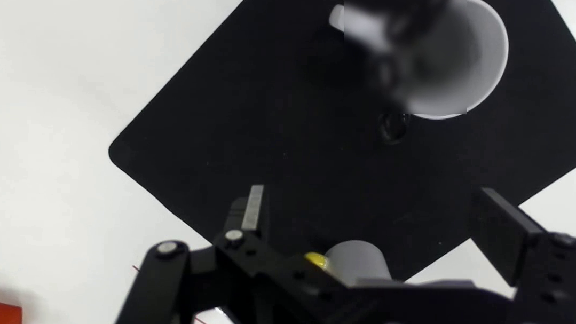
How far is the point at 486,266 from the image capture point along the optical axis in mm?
457

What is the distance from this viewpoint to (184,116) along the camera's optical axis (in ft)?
1.25

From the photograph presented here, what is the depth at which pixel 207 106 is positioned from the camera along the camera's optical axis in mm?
377

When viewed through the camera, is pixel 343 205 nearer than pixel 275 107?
No

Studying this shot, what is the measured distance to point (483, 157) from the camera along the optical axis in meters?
0.40

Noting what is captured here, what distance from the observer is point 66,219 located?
17.21 inches

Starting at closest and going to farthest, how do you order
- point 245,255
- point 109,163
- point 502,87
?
point 245,255 < point 502,87 < point 109,163

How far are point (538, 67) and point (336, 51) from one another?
203mm

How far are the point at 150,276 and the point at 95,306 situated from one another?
479 mm

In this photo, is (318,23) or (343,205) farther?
(343,205)

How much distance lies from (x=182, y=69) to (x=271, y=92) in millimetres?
90

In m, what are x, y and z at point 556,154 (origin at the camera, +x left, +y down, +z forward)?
(-0.293, -0.008, 0.394)

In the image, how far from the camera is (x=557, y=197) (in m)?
0.42

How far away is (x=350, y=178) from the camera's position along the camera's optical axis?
408 mm

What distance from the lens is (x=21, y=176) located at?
414 millimetres

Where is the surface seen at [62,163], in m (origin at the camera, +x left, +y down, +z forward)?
(0.248, 0.002, 0.406)

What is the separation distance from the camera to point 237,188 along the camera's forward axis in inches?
16.34

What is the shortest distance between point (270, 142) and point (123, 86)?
159 mm

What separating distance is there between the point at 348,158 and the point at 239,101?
13.2 centimetres

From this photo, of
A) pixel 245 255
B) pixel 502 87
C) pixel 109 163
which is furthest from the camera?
pixel 109 163

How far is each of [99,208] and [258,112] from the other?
22.2 centimetres

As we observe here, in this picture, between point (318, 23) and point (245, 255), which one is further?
point (318, 23)

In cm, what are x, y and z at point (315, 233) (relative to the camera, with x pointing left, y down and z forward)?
(-3.3, 8.6, 43.9)
